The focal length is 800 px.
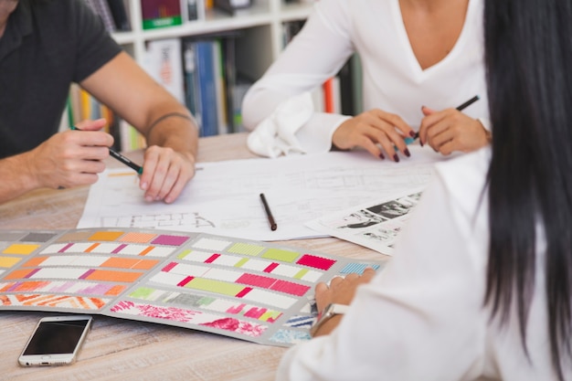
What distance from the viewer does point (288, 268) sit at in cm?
104

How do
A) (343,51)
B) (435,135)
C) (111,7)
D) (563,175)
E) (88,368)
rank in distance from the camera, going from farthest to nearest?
(111,7) > (343,51) > (435,135) > (88,368) > (563,175)

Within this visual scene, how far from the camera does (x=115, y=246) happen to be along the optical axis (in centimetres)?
113

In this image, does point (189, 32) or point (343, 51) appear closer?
point (343, 51)

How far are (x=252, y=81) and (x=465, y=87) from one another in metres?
1.30

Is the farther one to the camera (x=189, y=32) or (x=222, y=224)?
(x=189, y=32)

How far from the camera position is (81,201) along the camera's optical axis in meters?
1.37

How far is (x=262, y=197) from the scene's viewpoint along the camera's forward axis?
1.28 m

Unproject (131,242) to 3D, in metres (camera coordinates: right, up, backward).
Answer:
(-0.22, -0.07, -1.13)

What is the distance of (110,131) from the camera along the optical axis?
258 cm

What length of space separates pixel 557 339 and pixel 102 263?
0.62m

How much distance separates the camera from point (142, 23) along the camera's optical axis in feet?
8.24

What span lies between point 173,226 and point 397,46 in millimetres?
698

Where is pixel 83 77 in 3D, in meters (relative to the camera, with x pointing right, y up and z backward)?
(-0.45, 0.25, -1.79)

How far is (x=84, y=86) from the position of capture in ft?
5.94

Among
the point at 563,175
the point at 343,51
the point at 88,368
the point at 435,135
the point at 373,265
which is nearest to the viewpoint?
the point at 563,175

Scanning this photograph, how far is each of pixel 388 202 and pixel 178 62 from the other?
1.51 metres

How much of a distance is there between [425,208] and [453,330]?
0.10 metres

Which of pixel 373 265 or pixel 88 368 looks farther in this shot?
pixel 373 265

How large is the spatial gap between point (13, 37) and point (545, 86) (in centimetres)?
130

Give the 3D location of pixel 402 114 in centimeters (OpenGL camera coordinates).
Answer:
(25, 16, -171)

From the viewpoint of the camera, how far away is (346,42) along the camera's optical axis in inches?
70.1

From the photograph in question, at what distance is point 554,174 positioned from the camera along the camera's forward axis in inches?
25.4
